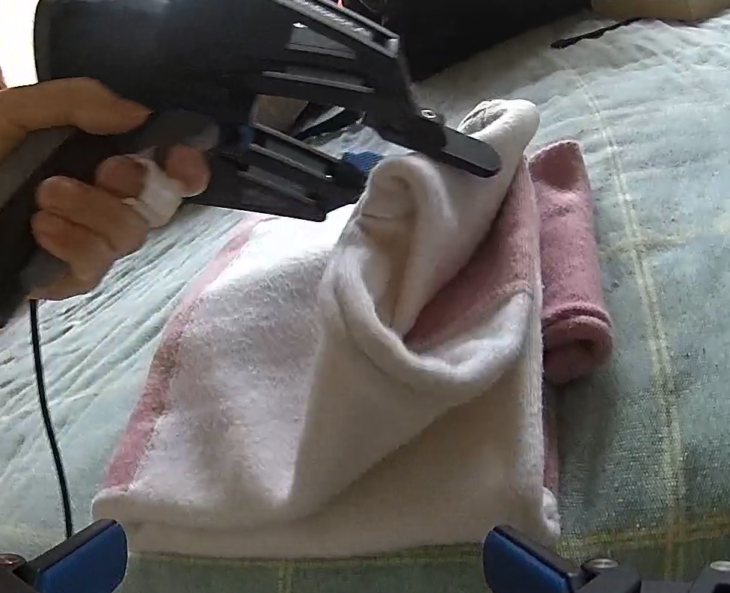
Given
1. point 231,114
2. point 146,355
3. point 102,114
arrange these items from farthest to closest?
point 146,355 > point 231,114 > point 102,114

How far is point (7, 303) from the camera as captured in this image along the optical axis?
0.513ft

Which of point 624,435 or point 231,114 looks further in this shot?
point 231,114

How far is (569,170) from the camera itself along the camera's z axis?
29.8 cm

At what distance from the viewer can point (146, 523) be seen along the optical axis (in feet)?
0.699

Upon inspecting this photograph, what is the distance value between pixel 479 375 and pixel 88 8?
7.84 inches

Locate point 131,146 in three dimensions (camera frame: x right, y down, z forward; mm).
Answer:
(-83, -58, 188)

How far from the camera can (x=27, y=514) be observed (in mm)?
338

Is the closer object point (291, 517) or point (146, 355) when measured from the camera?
point (291, 517)

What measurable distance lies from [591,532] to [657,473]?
1.21 inches

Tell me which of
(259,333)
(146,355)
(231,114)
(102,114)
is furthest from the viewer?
(146,355)

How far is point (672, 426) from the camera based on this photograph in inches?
6.78

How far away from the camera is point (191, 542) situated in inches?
8.14

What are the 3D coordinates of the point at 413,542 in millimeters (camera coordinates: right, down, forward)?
(18, 82, 175)

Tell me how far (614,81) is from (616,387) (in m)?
0.346

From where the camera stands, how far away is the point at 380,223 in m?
0.213

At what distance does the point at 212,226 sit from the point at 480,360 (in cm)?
55.3

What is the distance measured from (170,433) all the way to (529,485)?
16.7 cm

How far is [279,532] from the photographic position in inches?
7.62

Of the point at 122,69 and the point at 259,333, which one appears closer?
the point at 122,69

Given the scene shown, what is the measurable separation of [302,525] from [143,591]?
0.095m

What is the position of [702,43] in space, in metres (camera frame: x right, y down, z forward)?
(0.328, -0.260, 0.430)

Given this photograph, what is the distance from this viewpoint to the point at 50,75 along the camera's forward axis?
7.39 inches
